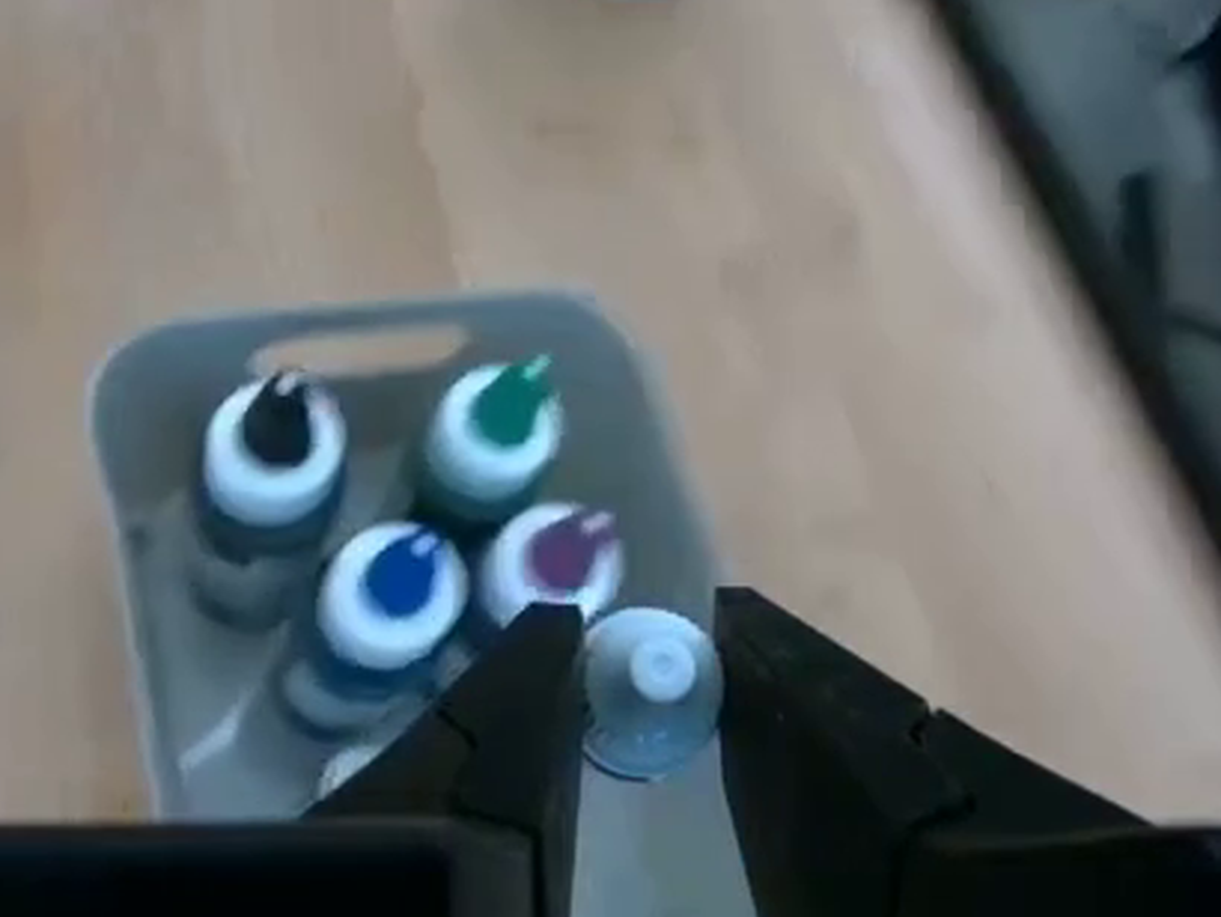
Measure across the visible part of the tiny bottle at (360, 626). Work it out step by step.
True span ≈ 2.7 cm
Edges: (316, 606), (432, 659)
Apparent span = √((432 - 316)² + (659 - 606)²) = 128 px
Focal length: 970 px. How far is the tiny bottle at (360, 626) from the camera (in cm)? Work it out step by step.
Distance from the camera = focal length × true span / apparent span = 970 × 2.7 / 128 = 20.5 cm
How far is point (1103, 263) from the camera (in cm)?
45.3
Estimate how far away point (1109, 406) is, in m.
0.433
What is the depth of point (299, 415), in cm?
19.6
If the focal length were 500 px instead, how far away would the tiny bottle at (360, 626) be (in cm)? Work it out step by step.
Distance from the camera = focal length × true span / apparent span = 500 × 2.7 / 128 = 10.5 cm
